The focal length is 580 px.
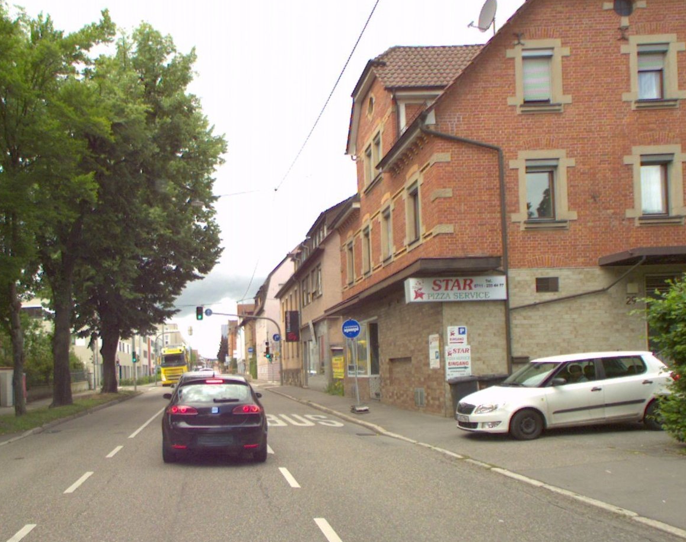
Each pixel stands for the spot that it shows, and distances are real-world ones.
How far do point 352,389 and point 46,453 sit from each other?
16173mm

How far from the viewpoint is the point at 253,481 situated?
737cm

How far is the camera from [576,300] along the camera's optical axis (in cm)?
1681

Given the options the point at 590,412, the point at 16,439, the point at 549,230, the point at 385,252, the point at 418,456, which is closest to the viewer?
the point at 418,456

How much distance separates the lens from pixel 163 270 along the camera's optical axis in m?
35.1

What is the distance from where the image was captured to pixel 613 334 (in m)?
16.9

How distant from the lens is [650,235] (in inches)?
692

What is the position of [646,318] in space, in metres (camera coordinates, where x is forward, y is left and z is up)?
(10.24, -4.49, -0.81)

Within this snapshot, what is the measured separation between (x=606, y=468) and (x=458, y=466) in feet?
6.15

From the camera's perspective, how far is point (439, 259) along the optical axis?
1515 cm

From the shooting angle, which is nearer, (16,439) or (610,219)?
(16,439)

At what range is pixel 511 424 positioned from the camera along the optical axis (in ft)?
37.5

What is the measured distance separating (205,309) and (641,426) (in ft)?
115

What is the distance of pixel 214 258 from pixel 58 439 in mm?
23452

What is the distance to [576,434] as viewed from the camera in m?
11.5

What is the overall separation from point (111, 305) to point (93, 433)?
17.3 metres

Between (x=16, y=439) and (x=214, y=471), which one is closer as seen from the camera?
(x=214, y=471)

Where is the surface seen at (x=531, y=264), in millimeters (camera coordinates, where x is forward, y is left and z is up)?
(16746, -4638, 32)

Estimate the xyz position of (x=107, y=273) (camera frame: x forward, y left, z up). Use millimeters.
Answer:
(27982, 12040, 50)

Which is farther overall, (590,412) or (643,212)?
(643,212)

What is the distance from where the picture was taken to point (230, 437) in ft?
28.0

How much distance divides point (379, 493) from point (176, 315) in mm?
28414

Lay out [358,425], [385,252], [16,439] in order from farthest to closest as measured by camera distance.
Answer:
[385,252]
[358,425]
[16,439]
